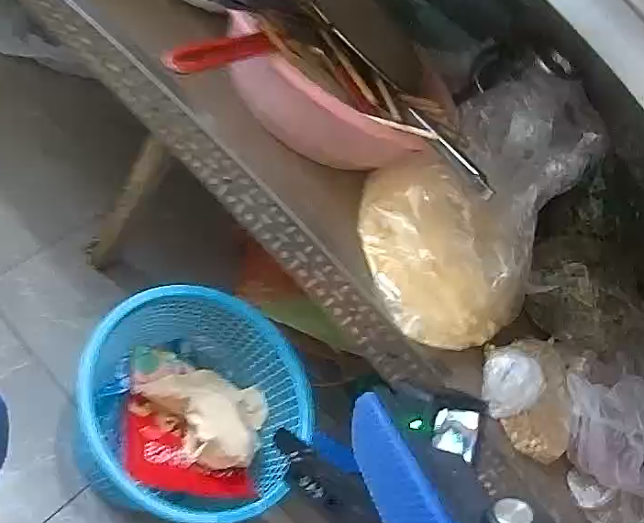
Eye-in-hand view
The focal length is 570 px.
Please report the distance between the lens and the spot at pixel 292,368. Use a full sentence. The spot at pixel 292,368 appears at a camera distance of 61 centimeters.
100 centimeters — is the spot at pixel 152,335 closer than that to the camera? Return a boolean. True
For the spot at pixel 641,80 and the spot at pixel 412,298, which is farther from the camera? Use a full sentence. Comparing the spot at pixel 641,80 with the spot at pixel 412,298, the object at greater depth is the spot at pixel 412,298.
